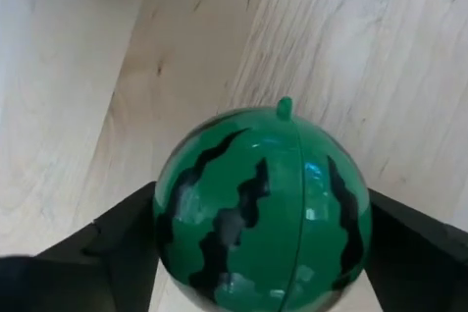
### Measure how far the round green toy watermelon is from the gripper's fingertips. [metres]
The round green toy watermelon is 0.04 m away.

